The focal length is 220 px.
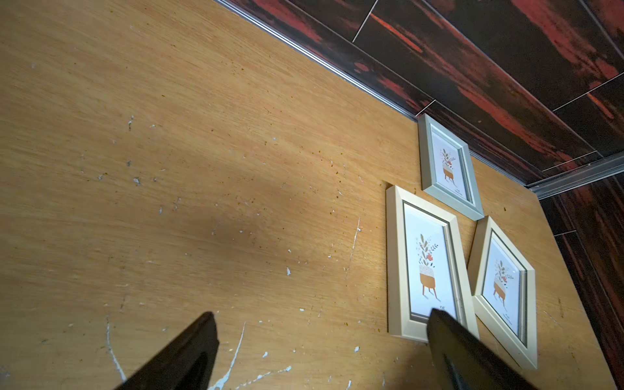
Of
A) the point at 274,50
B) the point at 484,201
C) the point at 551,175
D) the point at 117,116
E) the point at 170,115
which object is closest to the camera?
the point at 117,116

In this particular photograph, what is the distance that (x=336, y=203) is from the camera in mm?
304

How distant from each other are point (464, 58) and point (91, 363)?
61.8 cm

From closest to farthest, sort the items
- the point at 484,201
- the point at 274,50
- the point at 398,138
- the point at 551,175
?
the point at 274,50
the point at 398,138
the point at 484,201
the point at 551,175

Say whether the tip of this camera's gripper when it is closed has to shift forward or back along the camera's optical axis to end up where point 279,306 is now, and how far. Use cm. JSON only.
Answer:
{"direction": "forward", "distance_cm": 12.3}

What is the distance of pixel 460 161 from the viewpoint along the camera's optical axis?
50.0 centimetres

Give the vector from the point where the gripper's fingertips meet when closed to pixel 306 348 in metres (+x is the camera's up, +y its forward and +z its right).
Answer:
(-0.090, 0.120, -0.011)

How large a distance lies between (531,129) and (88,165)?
2.631 feet

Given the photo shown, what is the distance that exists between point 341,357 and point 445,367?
177mm

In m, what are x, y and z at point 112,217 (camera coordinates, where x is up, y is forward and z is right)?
(-0.017, 0.185, -0.174)

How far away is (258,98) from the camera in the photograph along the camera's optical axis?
31.3 centimetres

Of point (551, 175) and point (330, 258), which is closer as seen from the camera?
point (330, 258)

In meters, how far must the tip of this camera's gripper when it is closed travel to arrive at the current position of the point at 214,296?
0.142

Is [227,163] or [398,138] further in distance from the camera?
[398,138]

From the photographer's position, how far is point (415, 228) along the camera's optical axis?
13.53 inches

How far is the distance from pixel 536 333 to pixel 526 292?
69mm

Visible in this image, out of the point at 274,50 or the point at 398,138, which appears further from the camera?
the point at 398,138

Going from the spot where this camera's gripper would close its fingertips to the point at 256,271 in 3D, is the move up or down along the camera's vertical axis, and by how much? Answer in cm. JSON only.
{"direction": "down", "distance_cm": 2.1}

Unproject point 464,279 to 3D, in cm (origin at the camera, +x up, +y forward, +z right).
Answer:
(-12.0, 33.7, 22.7)

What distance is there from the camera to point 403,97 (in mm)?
487

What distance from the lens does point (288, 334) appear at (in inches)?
8.35

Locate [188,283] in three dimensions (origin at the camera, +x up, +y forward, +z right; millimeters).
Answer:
(-72, 192, -113)

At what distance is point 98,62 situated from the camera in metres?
0.231

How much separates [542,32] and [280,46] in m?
0.449

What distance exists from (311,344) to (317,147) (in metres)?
0.235

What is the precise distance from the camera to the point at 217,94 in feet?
0.929

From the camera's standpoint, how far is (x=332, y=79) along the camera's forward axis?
42.1 cm
